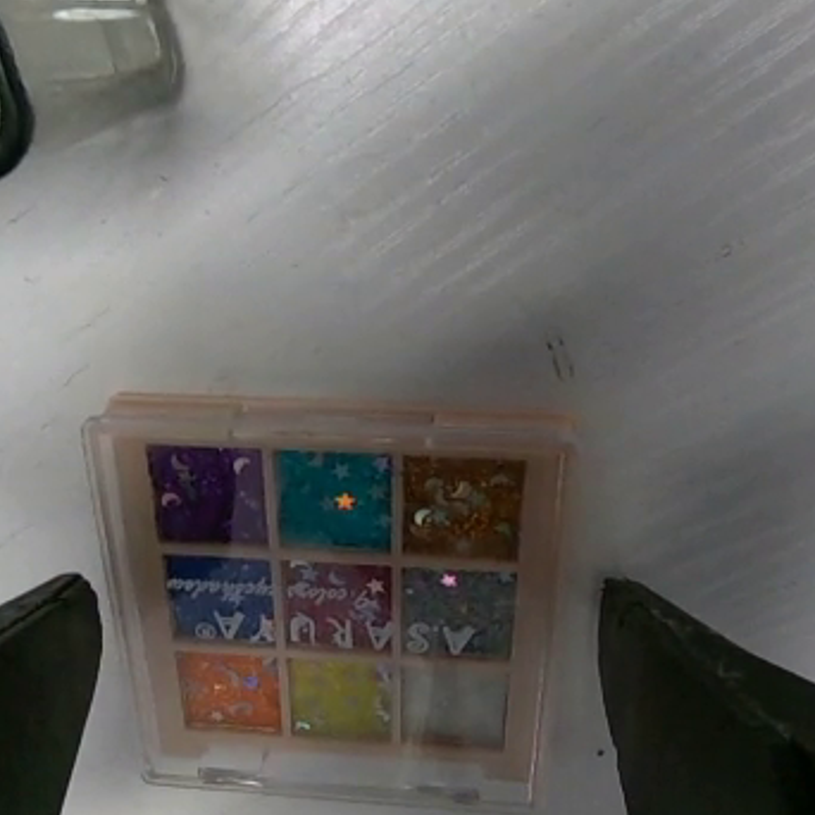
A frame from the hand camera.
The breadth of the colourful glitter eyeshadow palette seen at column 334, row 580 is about 73 millimetres.
